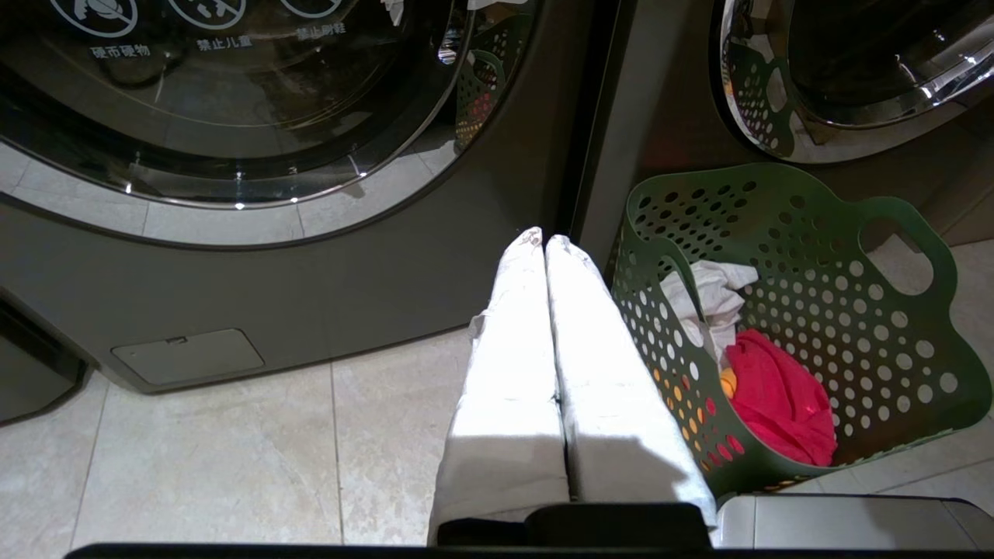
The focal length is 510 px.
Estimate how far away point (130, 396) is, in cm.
77.2
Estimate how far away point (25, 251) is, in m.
0.505
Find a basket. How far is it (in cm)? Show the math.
Position in the image: (776, 226)
Edges: (749, 164), (839, 469)
Size in pixels = √((839 - 749)² + (469 - 164)²) = 318 px
Real size ≈ 39.6 cm
Depth = focal length · real size / size in pixels = 510 · 39.6 / 318 = 63.5 cm
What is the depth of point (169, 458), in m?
0.719
